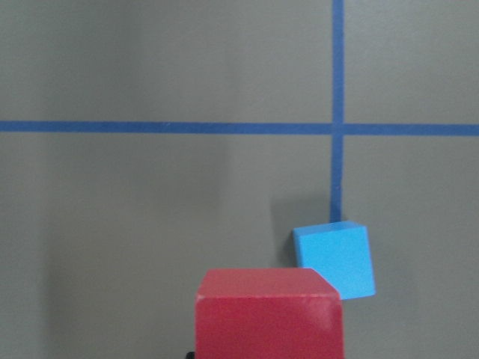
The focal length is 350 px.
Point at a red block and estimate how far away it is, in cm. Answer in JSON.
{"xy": [275, 313], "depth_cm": 12.2}
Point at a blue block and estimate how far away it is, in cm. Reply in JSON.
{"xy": [331, 248], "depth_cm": 25.8}
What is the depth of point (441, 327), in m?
0.293
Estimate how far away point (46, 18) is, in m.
0.315
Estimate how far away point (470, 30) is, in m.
0.295
